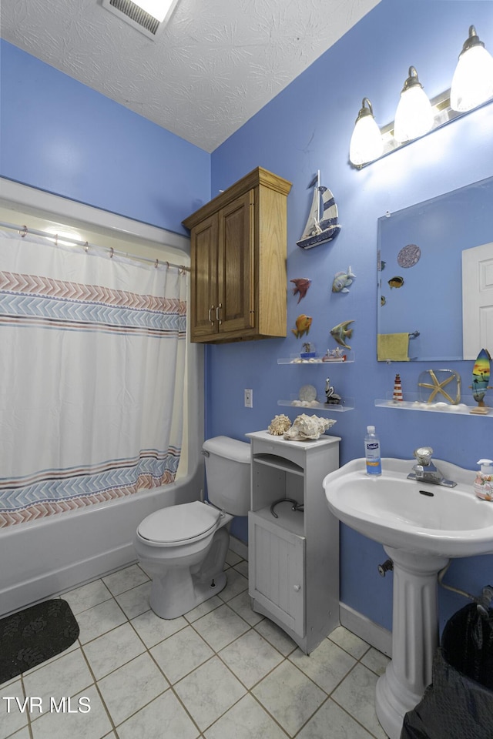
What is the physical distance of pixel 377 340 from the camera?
140 cm

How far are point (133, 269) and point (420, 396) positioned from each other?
5.99 feet

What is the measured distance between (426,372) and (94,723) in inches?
69.2

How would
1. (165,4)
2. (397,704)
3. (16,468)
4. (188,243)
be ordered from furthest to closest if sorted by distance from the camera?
(188,243) > (16,468) > (165,4) > (397,704)

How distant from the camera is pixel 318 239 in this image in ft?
5.32

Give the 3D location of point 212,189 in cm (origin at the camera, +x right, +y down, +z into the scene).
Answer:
(-26, -136, 244)

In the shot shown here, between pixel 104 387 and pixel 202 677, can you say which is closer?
pixel 202 677

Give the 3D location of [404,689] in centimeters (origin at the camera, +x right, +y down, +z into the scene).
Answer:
(54, 110, 111)

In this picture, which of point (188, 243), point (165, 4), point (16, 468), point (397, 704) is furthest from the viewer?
point (188, 243)

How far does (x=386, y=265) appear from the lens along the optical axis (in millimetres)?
1384

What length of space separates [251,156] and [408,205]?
1.21 metres

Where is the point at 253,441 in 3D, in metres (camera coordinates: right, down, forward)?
(0.03, 0.37, 1.65)

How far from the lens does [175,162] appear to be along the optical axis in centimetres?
224

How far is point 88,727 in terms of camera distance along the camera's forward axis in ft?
3.66

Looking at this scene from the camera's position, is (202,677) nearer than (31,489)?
Yes

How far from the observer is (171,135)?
7.28 ft

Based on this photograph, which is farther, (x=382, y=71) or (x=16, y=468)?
(x=16, y=468)

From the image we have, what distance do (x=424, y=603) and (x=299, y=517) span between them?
0.60m

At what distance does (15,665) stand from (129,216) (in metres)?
2.33

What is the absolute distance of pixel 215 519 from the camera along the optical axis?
5.73 feet

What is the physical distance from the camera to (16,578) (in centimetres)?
167

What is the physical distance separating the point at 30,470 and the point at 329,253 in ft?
6.44

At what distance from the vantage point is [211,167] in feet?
7.97
